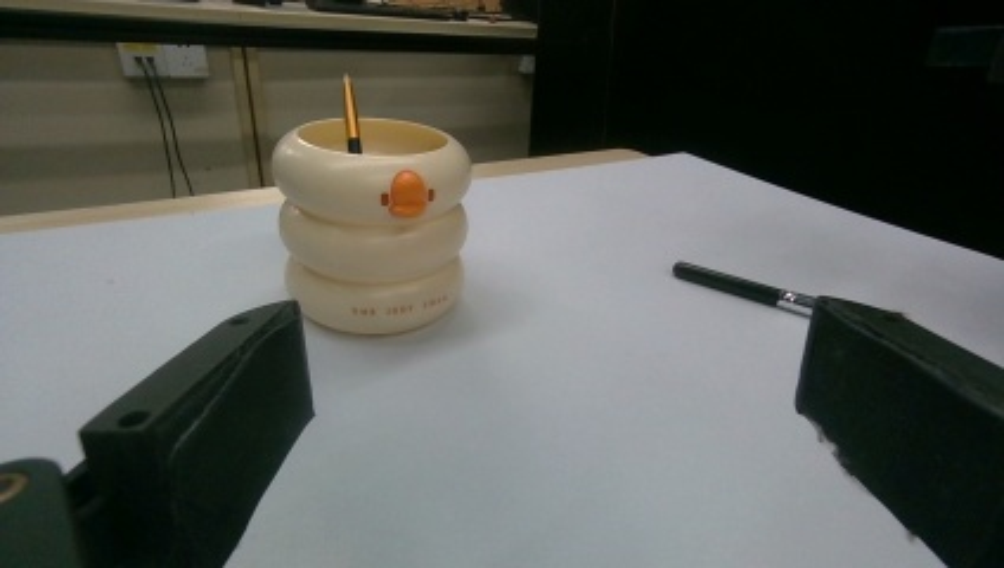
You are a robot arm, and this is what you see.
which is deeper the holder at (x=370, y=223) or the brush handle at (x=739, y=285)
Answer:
The brush handle
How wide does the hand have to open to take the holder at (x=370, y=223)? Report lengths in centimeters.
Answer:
9.7cm
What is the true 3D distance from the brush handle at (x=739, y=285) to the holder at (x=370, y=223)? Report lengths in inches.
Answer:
10.2in
